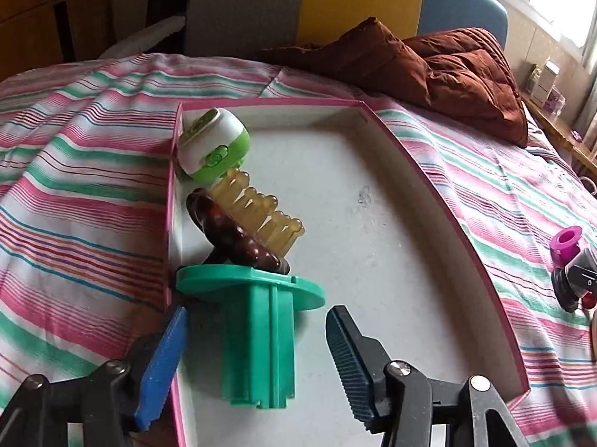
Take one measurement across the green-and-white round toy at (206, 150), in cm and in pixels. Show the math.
Real size ≈ 4.9 cm
Edge pixels: (182, 169), (242, 124)
Size in pixels = √((242 - 182)² + (169 - 124)²) = 75 px
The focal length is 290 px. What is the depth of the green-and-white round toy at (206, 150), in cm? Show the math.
Distance from the camera = focal length × real size / size in pixels = 290 × 4.9 / 75 = 18.9 cm
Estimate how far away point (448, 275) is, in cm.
17.3
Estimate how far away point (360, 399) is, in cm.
7.3
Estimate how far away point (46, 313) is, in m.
0.14
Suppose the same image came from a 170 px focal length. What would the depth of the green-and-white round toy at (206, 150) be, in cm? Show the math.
Distance from the camera = focal length × real size / size in pixels = 170 × 4.9 / 75 = 11.1 cm
